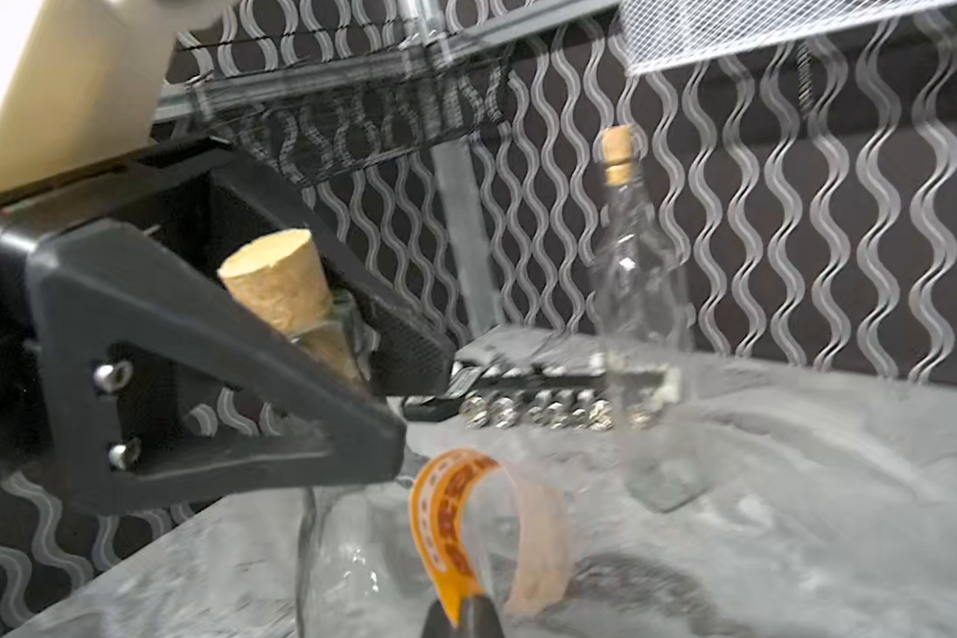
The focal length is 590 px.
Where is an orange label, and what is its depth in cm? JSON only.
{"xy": [458, 466], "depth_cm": 13.4}
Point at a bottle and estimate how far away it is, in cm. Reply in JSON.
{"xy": [639, 295], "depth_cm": 42.0}
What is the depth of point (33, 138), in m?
0.12
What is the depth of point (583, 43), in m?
0.72
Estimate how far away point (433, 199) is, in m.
0.90
